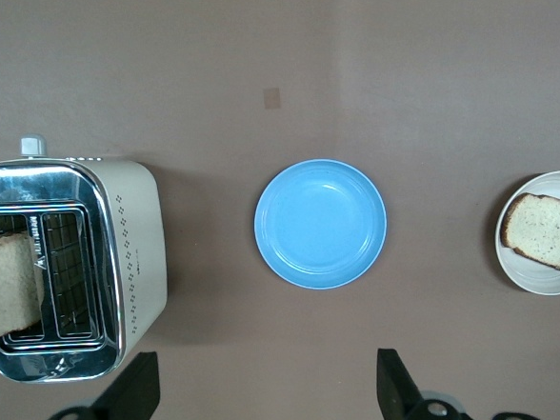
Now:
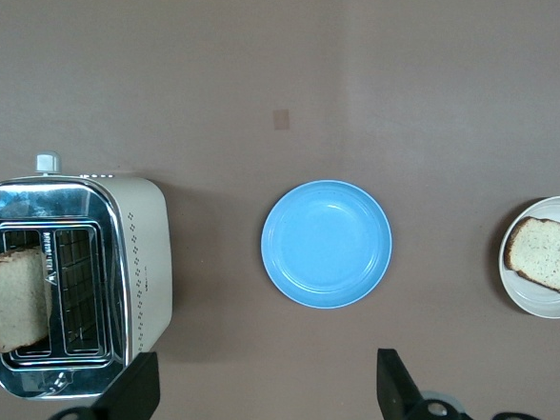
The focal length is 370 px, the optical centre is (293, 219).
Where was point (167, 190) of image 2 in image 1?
[158, 172]
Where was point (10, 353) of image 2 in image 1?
[3, 338]
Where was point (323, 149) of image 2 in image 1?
[315, 127]
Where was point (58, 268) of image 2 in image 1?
[47, 252]
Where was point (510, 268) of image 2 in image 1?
[507, 245]
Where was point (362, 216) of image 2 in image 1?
[356, 196]
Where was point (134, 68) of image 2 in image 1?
[120, 47]
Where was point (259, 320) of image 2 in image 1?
[255, 302]
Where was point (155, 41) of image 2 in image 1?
[140, 19]
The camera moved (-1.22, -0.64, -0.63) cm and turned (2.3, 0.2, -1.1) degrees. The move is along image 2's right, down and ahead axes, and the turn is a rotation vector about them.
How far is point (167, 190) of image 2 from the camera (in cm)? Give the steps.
Same point in image 1: (158, 172)
Lens distortion: small
With the camera's turn undone = (158, 172) rotated by (-2.3, -0.2, 1.1) degrees = (158, 184)
Shift in x = 158 - 167 = -9 px, too small to triangulate
Depth ≈ 56.3 cm
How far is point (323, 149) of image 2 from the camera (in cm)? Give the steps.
Same point in image 1: (315, 127)
Lens distortion: small
With the camera's turn undone = (315, 127) rotated by (-2.3, -0.2, 1.1) degrees = (315, 143)
Shift in x = 315 - 323 = -8 px, too small to triangulate
Depth ≈ 56.4 cm
